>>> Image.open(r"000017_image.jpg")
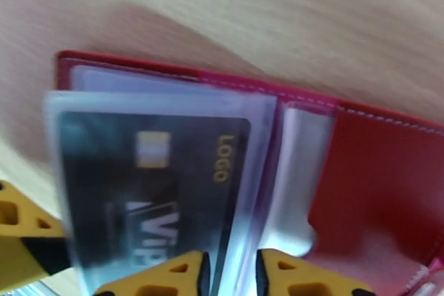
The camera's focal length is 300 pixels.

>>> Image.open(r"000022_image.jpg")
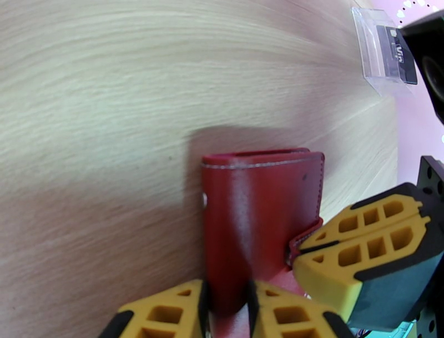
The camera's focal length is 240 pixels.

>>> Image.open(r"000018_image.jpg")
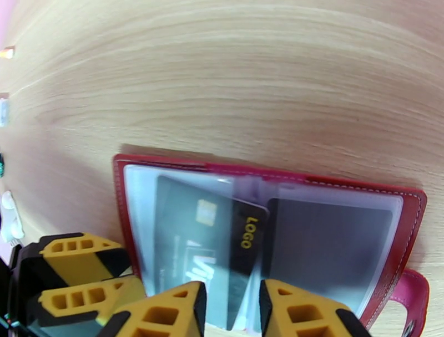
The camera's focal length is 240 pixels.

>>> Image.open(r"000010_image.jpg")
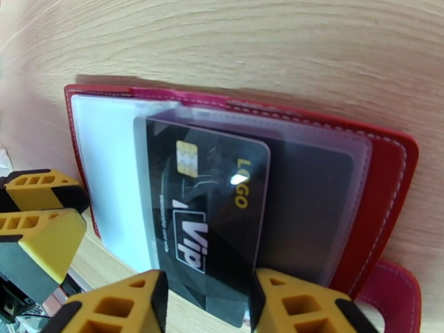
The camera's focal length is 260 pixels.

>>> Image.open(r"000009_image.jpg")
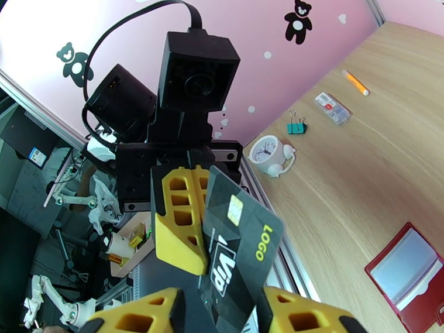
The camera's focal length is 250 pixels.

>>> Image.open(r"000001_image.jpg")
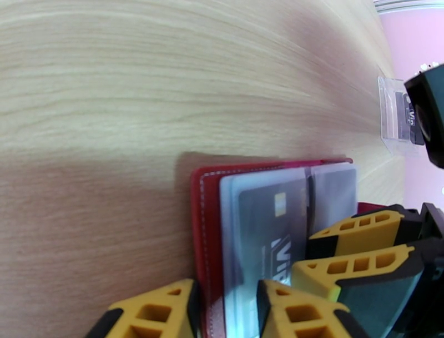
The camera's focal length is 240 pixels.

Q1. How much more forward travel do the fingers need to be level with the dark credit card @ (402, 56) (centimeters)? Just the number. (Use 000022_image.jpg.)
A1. 19.7

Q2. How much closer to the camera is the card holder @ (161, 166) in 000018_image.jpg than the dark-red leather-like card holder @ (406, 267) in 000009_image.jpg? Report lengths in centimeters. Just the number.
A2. 13.8

